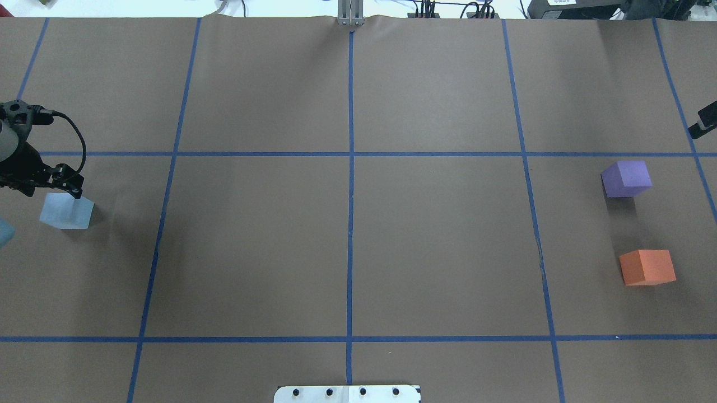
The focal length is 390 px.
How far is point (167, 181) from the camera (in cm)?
86.6
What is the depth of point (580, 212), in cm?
85.8
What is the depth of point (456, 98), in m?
0.957
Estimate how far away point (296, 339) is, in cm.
76.0
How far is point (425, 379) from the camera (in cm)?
73.4
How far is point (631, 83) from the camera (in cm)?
98.0
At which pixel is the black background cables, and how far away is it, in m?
(428, 6), 1.131 m
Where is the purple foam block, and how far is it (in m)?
(625, 178), 0.818 m
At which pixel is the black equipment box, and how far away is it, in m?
(665, 9), 1.149 m
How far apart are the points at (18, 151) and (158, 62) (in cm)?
44.2
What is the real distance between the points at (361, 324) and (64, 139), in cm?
79.4
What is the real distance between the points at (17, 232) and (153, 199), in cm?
27.7
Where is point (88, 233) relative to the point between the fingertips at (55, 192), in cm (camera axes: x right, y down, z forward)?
3.8, 8.5, 4.0
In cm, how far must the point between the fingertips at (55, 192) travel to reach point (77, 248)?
12.2
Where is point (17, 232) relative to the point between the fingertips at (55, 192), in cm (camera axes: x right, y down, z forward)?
-10.8, 8.1, 3.8
